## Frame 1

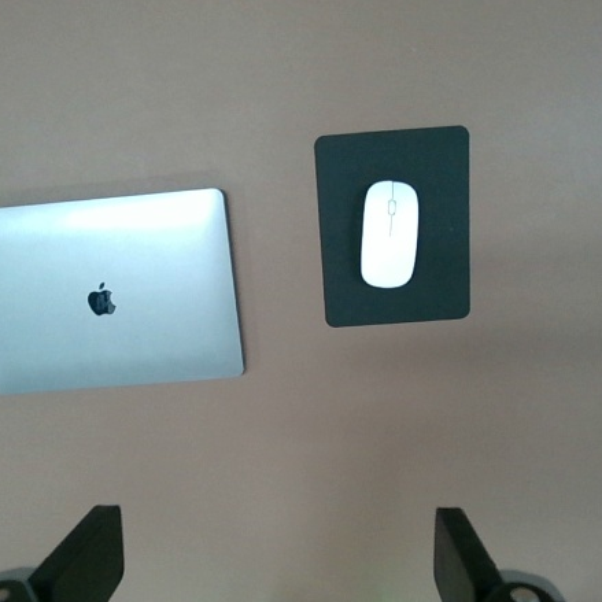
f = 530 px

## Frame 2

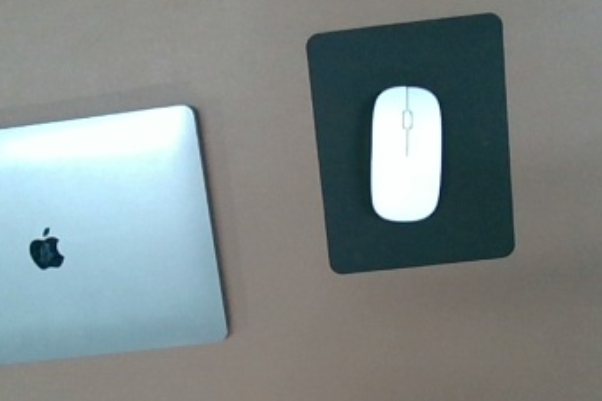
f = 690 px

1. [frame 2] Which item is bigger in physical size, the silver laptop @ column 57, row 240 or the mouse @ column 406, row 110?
The silver laptop.
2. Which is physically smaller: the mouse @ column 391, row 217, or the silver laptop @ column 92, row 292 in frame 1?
The mouse.
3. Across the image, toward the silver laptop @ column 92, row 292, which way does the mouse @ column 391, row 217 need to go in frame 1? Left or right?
Left.
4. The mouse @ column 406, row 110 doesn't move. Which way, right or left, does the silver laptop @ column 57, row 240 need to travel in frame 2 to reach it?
Right.
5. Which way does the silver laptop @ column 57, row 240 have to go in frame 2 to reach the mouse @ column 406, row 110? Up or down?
Up.
